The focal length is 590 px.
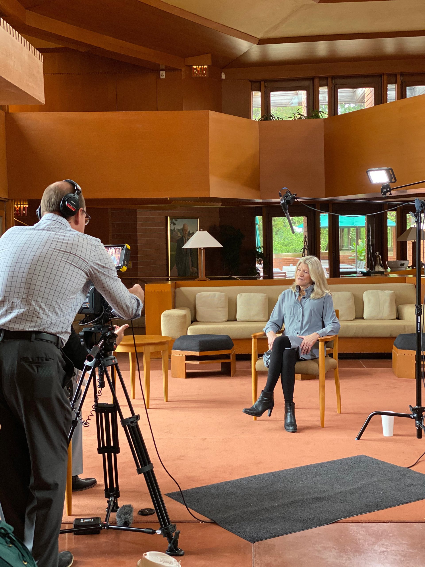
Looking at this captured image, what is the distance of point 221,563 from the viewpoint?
7.90 feet

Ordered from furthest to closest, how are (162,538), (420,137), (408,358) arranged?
(420,137) → (408,358) → (162,538)

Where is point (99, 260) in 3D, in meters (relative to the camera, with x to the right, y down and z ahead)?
(-0.43, -0.09, 2.23)

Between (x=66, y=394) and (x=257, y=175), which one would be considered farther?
(x=257, y=175)

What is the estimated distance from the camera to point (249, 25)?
389 inches

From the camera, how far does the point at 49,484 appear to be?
2061 mm

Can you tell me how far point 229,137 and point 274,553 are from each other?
7.47m

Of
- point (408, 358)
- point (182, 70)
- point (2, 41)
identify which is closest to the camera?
point (2, 41)

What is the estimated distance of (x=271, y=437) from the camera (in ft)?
13.7

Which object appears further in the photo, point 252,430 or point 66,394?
point 252,430

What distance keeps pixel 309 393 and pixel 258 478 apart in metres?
2.28

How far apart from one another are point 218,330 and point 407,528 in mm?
4497

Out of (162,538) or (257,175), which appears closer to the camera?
(162,538)

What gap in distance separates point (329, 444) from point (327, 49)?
8.89 m

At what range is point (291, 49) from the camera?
10891mm

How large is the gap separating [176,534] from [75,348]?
90 cm

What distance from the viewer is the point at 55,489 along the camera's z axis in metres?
2.08

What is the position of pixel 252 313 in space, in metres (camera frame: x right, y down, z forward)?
(0.50, 0.38, 7.42)

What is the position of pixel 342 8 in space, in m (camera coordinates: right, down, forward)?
(2.08, -4.41, 9.41)

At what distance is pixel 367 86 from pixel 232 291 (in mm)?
6294

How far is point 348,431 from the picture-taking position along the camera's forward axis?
4.29 metres

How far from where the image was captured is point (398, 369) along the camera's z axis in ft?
20.3

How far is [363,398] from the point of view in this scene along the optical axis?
530 centimetres
